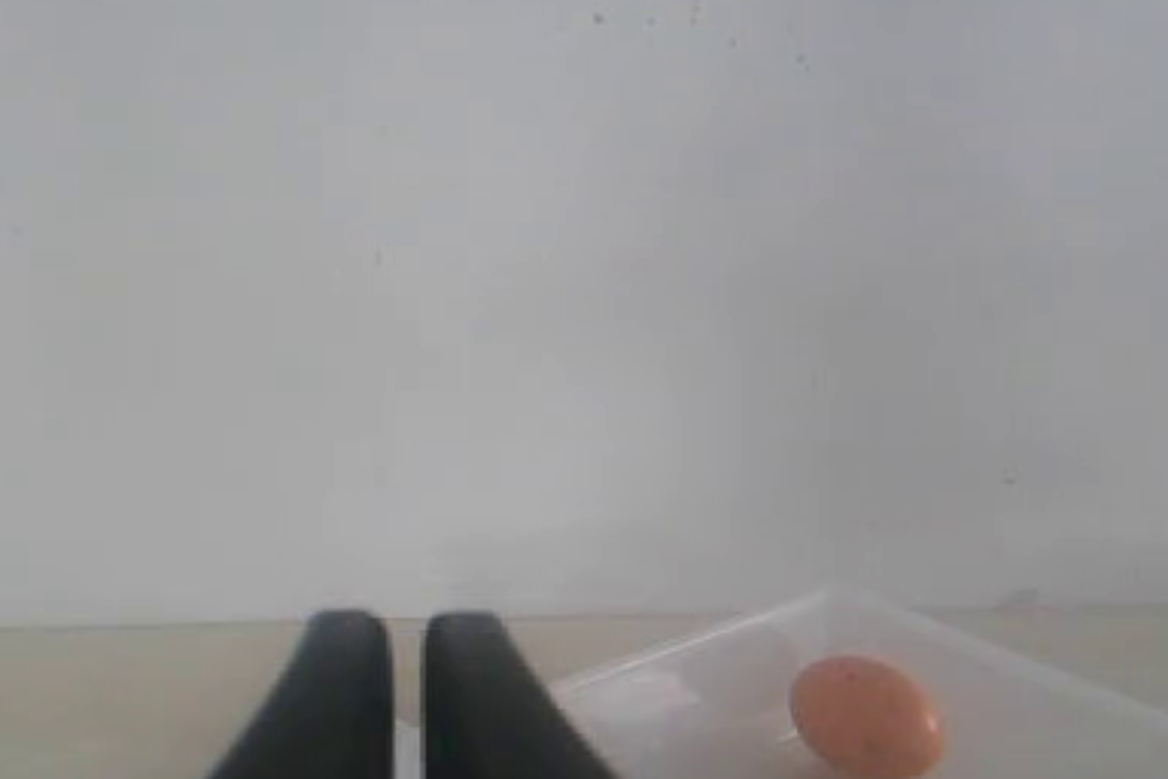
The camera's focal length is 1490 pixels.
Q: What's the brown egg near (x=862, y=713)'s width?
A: 5.3 centimetres
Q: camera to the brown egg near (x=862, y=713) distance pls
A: 54.4 centimetres
